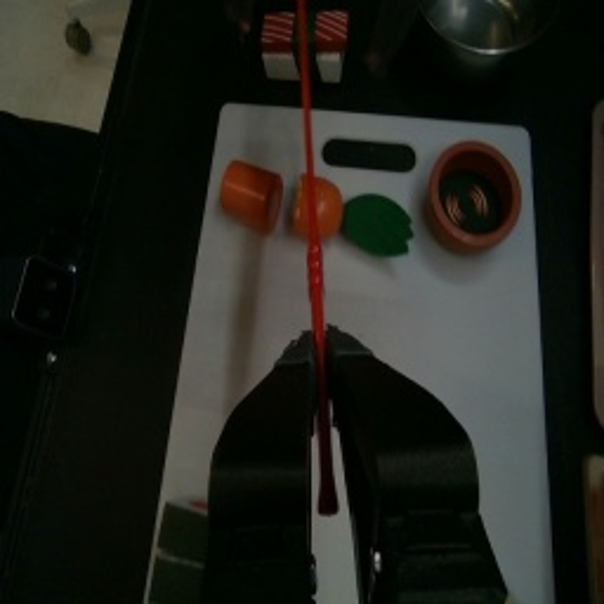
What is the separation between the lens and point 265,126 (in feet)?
1.12

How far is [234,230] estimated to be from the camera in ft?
1.03

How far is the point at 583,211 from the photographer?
0.31m

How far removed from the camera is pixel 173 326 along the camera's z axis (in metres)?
0.29

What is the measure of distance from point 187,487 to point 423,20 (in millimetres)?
334

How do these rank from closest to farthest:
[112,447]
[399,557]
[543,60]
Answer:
[399,557]
[112,447]
[543,60]

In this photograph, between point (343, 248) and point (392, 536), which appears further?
point (343, 248)

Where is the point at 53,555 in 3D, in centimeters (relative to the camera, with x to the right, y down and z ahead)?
(-17.3, 13.2, 25.5)

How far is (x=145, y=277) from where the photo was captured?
308 mm

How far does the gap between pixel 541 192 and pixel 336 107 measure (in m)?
0.19

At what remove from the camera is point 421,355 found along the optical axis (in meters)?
0.28

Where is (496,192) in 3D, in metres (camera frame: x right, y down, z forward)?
(0.158, -0.067, 0.298)

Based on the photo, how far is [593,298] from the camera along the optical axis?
28.1 centimetres

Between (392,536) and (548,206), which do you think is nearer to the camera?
(392,536)

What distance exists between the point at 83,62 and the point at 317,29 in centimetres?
125.3

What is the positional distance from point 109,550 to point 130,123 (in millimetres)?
277

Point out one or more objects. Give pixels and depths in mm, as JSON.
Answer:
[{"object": "white cutting board", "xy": [470, 404], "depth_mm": 268}]

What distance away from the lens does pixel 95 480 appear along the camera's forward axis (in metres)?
0.27
